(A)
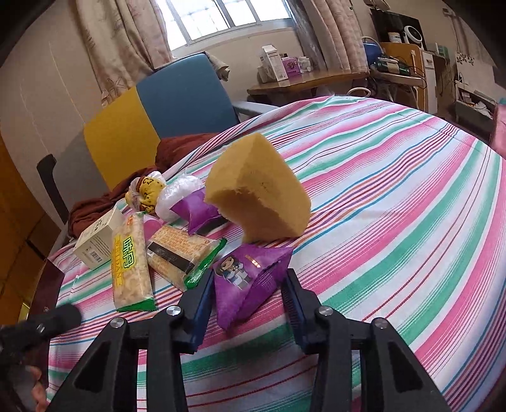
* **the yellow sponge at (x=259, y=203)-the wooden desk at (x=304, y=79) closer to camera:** the yellow sponge
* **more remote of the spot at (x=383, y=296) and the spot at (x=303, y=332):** the spot at (x=383, y=296)
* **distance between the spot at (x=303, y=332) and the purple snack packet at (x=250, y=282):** 1.6 inches
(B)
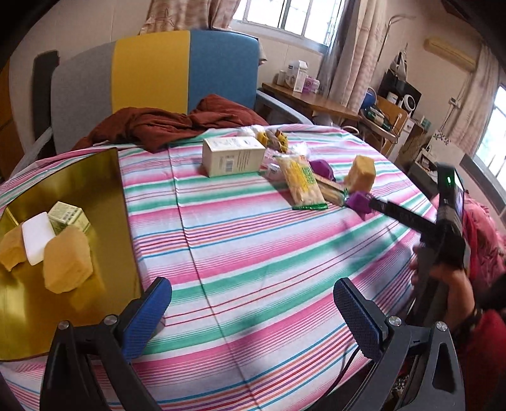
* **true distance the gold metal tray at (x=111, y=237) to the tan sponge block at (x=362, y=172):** 16.3 inches
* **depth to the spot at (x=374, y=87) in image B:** 57.8 inches
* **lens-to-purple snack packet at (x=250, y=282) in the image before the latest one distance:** 4.0 inches
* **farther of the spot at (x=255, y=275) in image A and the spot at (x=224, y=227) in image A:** the spot at (x=224, y=227) in image A
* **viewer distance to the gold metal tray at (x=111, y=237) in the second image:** 7.8 inches
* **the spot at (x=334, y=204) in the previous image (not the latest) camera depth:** 6.4 inches
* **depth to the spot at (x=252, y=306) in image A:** 4.2 inches
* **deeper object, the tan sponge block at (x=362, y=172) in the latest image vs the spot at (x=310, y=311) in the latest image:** the tan sponge block at (x=362, y=172) in the latest image
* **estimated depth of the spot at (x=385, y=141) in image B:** 63.7 inches
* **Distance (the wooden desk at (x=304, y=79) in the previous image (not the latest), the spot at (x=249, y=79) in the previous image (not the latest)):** 19.4 inches
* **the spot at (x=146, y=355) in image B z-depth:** 4.8 inches
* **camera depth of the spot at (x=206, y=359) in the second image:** 5.2 inches
